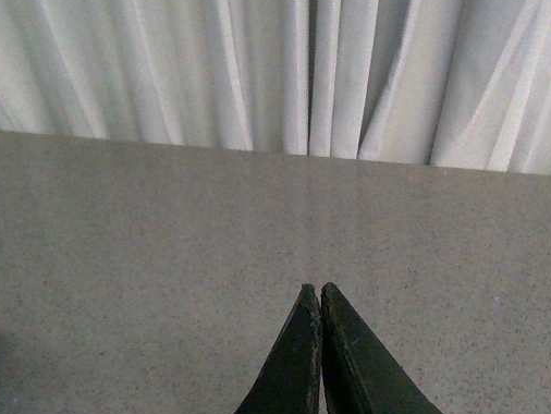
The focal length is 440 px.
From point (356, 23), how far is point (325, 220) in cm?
24.0

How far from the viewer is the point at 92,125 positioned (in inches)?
28.82

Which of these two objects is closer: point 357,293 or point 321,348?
point 321,348

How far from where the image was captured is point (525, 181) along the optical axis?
0.569 metres

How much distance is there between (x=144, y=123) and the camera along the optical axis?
706mm

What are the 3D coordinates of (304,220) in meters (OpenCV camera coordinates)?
(0.034, 0.016, 0.515)

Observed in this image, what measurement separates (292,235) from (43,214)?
0.318m

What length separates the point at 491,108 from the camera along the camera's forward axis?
0.531 meters

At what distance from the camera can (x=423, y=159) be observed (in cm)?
63.9

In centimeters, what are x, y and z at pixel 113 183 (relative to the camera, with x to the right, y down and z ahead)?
(-22.5, -3.3, 60.7)

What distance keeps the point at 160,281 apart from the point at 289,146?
1.012 ft

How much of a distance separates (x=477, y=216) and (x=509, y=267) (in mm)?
90

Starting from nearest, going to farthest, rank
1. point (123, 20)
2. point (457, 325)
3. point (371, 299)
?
point (457, 325) < point (371, 299) < point (123, 20)

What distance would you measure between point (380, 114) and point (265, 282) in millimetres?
291

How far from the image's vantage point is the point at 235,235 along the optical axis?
49.6 cm

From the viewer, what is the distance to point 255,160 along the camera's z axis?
647 millimetres

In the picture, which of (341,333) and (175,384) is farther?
(175,384)

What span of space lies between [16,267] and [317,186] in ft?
1.185

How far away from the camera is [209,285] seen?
429mm

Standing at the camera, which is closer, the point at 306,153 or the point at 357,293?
the point at 357,293

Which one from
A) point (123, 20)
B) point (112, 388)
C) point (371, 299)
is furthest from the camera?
point (123, 20)

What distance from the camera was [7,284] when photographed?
17.45 inches

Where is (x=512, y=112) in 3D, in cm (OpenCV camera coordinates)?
(29.6, -11.8, 53.0)
